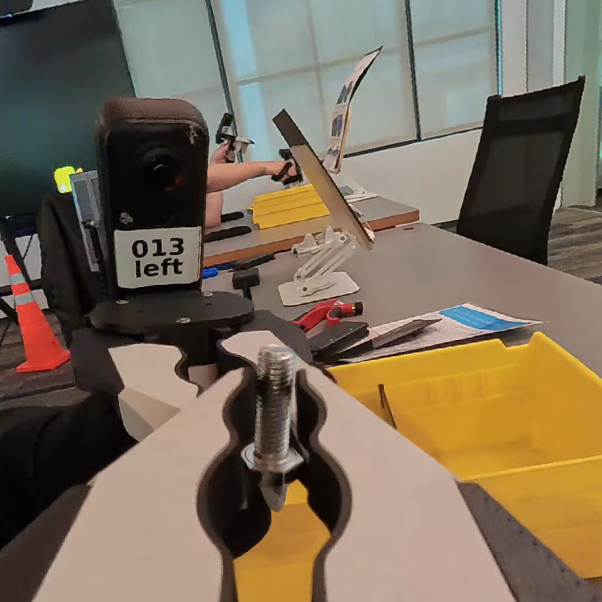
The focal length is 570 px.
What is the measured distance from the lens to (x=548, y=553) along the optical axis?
78 millimetres

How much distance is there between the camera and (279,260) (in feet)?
5.895

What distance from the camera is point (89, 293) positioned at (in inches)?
84.47

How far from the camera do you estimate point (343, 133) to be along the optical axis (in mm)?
2499

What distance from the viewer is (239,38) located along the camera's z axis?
5.103 metres

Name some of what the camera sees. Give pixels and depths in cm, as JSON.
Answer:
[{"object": "yellow bin", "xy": [519, 441], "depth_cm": 52.9}]

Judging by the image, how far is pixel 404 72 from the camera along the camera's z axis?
209.90 inches

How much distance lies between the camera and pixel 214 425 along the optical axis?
0.345 feet
